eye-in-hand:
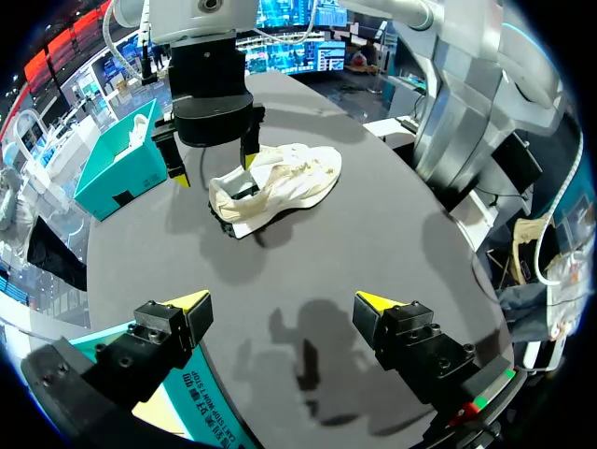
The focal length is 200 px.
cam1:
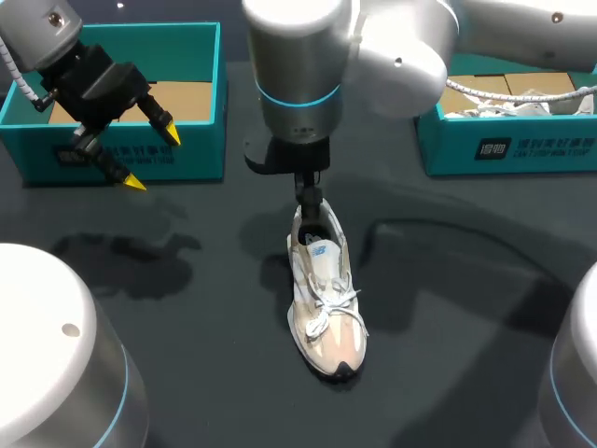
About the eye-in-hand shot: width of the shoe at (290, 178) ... 13 cm
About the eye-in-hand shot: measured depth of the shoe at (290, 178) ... 34 cm
